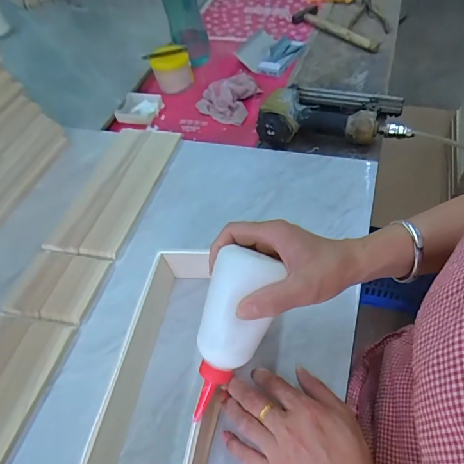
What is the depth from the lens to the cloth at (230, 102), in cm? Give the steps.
Edges: (245, 72), (215, 120)
True size parallel to the image plane ≈ 11.1 cm
Apparent size = √((245 − 215)² + (120 − 72)²) = 57 px
Focal length ≈ 360 px
Distance from the camera = focal length × true size ÷ apparent size = 360 × 11.1 ÷ 57 = 70.1 cm
